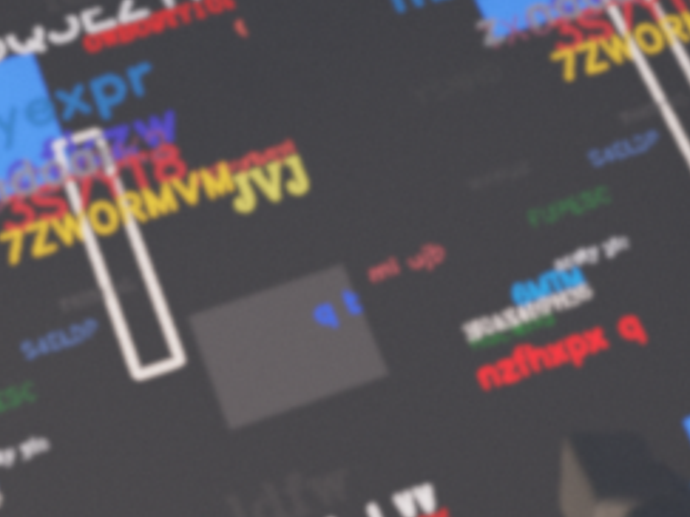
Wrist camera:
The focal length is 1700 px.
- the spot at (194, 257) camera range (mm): 205
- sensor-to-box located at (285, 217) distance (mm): 207
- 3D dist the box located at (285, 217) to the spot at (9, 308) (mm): 35
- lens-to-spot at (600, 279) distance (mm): 206
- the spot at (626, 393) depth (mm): 200
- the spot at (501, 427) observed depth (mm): 198
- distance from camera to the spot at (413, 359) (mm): 201
